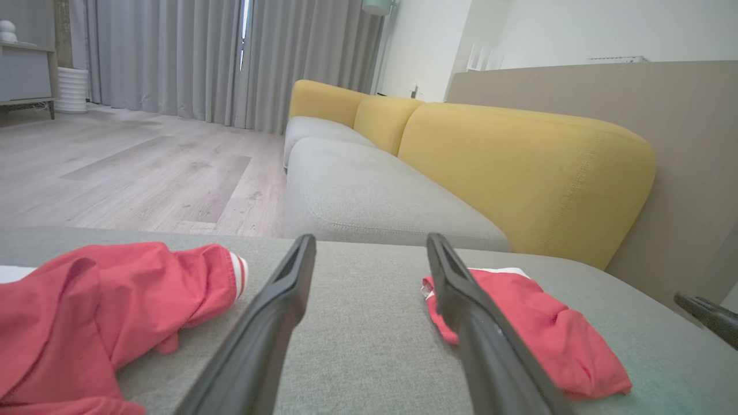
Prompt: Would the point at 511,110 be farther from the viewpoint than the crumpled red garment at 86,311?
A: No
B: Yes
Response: B

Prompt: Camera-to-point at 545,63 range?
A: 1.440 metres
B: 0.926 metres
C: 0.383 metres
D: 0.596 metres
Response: A

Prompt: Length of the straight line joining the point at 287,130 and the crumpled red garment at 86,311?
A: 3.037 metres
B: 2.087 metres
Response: B

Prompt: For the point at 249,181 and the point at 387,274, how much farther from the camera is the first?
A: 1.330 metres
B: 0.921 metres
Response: A

